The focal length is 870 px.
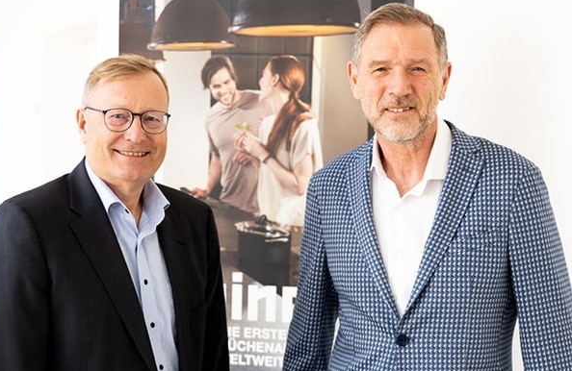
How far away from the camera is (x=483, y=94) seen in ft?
7.81

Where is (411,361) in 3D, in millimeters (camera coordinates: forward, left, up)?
(1774, -255, -359)

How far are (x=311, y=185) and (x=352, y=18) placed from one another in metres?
0.84

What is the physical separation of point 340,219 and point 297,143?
33.3 inches

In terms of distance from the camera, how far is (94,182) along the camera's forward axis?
180cm

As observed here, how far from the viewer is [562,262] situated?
1759mm

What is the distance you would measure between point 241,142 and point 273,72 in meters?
0.24

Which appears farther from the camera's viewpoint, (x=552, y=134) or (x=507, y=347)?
(x=552, y=134)

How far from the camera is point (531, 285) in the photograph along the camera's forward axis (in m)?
1.72

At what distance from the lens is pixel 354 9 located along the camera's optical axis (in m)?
2.68

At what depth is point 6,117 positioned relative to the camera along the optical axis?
8.45 m

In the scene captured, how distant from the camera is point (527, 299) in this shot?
1.73m

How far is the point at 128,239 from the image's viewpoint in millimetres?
1813

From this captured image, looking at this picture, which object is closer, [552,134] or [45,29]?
[552,134]

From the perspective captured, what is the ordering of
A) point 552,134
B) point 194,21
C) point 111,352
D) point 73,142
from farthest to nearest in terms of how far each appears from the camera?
1. point 73,142
2. point 194,21
3. point 552,134
4. point 111,352

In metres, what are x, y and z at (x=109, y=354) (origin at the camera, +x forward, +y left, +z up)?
(1.69, 0.35, -0.33)

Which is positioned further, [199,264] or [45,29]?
[45,29]

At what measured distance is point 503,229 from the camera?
174 centimetres

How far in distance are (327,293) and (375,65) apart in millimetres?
545

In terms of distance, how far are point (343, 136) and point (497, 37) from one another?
0.60 meters

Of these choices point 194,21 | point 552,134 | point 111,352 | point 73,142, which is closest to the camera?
point 111,352

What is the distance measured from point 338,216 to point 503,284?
0.38m

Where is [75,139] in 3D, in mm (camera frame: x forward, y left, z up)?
(7069, 1713, 372)
